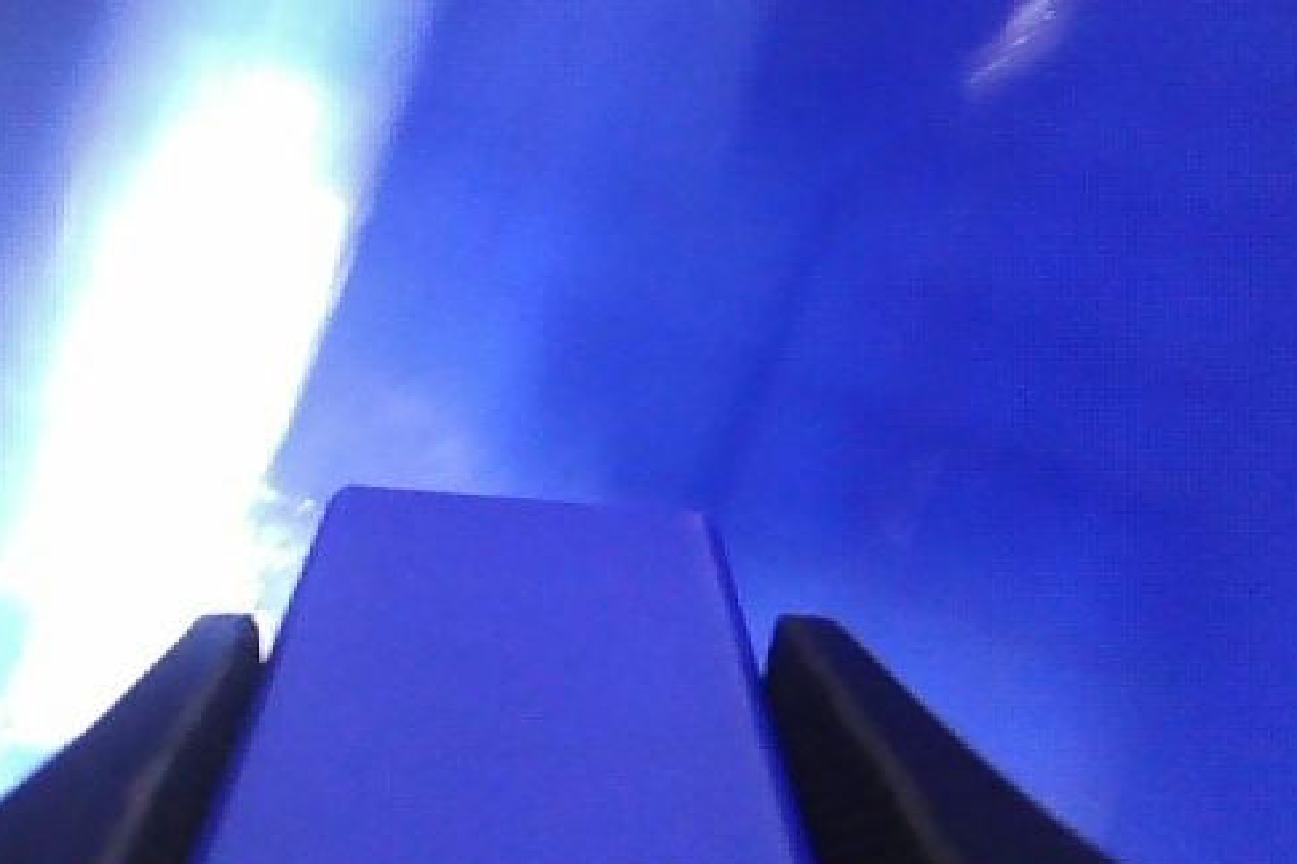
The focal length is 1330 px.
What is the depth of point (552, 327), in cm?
28.1
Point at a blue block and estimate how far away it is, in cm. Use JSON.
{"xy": [506, 830], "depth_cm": 8.6}
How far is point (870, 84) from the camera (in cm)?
28.2
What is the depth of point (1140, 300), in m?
0.28
